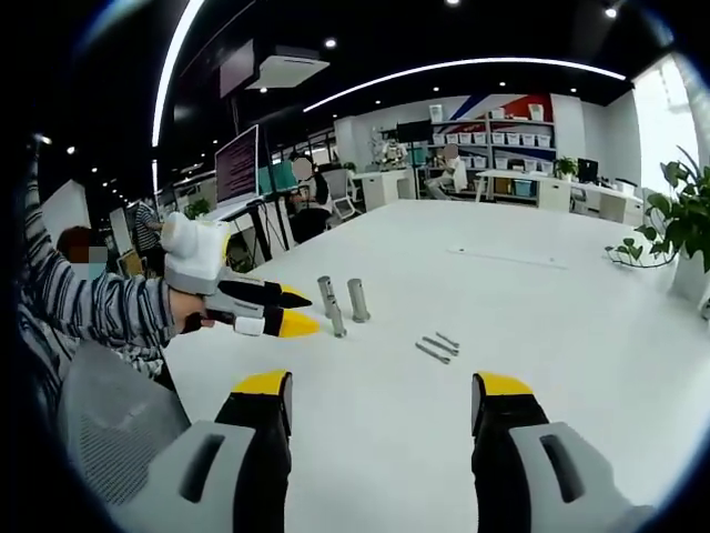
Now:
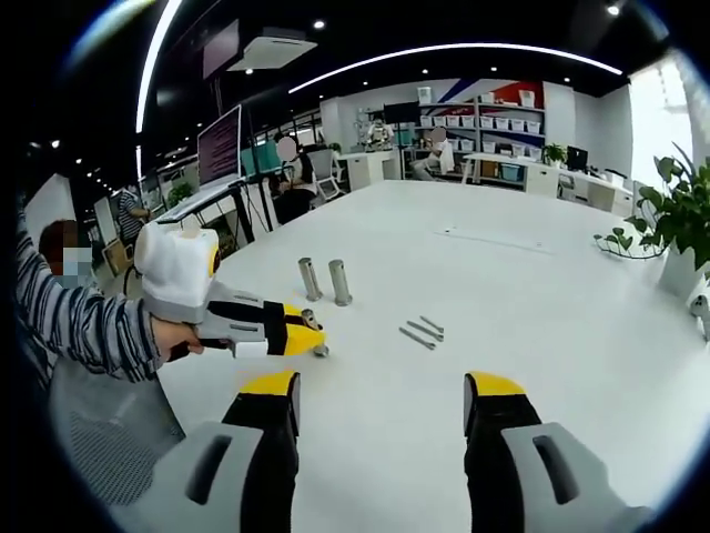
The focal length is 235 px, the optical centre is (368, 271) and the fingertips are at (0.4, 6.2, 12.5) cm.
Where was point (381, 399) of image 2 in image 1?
[394, 411]
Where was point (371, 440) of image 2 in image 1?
[380, 451]
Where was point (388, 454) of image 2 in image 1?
[397, 465]
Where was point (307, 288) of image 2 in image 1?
[326, 305]
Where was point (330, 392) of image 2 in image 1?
[341, 405]
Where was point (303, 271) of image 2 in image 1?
[322, 289]
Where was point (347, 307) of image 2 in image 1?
[365, 323]
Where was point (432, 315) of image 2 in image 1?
[447, 331]
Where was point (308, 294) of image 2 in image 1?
[327, 312]
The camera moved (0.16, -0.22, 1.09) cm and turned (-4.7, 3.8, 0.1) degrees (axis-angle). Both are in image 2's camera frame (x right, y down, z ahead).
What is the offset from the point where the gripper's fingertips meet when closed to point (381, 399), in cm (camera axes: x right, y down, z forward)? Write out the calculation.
In image 1: (394, 411)
Lens distortion: too large to triangulate
Depth by eye ~ 20.1 cm
Right of the camera ~ 1.2 cm
Down from the camera ~ 12.2 cm
Offset = (right, down, depth) - fingertips = (1.2, 12.2, 20.1) - (0.4, 6.2, 12.5) = (0.8, 6.0, 7.6) cm
Between the fingers? no
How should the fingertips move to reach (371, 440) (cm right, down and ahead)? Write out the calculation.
In image 1: (380, 451)
Lens distortion: too large to triangulate
Depth by eye ~ 16.5 cm
Right of the camera ~ 0.2 cm
Down from the camera ~ 14.6 cm
Offset = (right, down, depth) - fingertips = (0.2, 14.6, 16.5) - (0.4, 6.2, 12.5) = (-0.2, 8.4, 4.0) cm
Between the fingers? no
